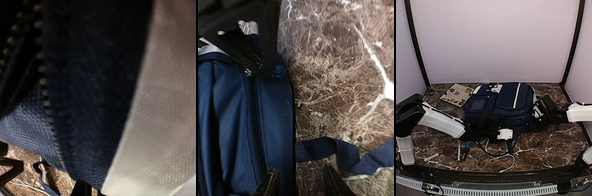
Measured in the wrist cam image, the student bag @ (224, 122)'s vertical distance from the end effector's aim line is 0.7 inches up.
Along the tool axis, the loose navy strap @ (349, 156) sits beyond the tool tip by 1.0 inches.
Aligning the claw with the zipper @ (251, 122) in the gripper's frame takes 1.9 inches left and 0.5 inches up.
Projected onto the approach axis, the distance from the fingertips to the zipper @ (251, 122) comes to 1.8 inches.
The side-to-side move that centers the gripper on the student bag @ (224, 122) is 2.8 inches left.
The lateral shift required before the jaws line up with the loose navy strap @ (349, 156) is 1.8 inches right.
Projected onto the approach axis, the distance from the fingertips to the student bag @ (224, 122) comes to 1.4 inches.
